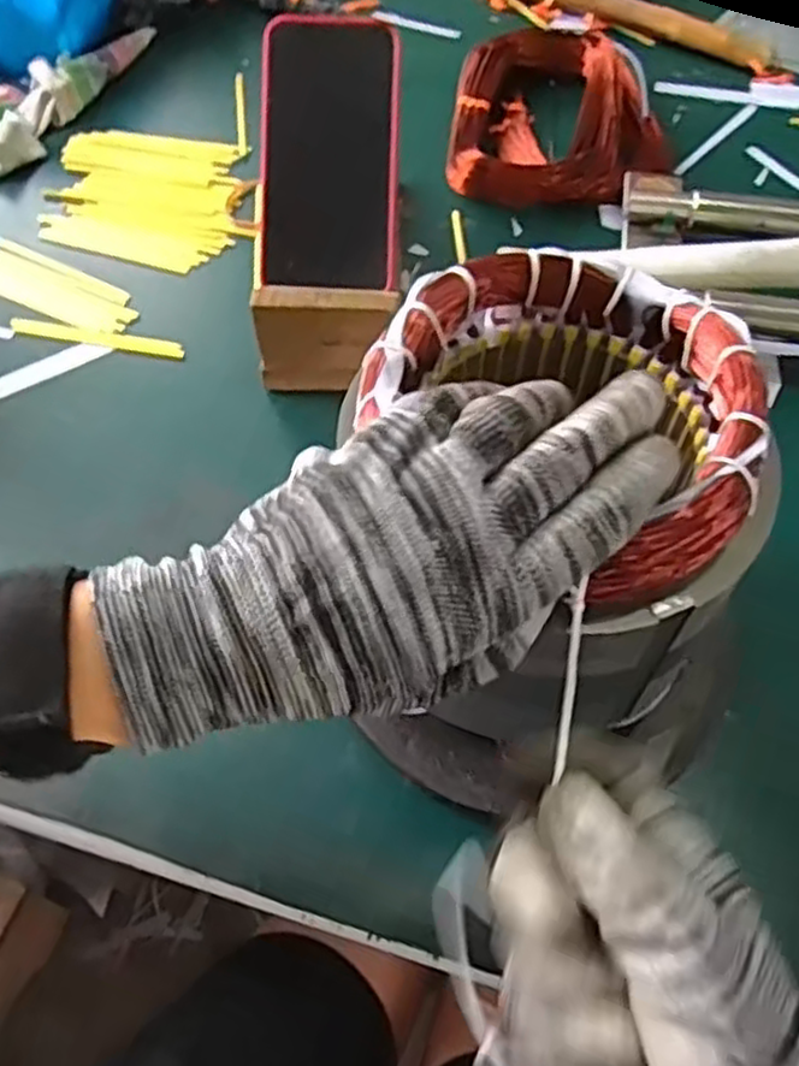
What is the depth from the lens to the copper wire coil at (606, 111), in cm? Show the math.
Edges: (445, 159), (671, 159)
Real size across the line of sight ≈ 16.6 cm
Size in pixels = 671 - 445 = 226 px
Focal length ≈ 850 px
Depth = focal length * real size / size in pixels = 850 * 16.6 / 226 = 62.4 cm
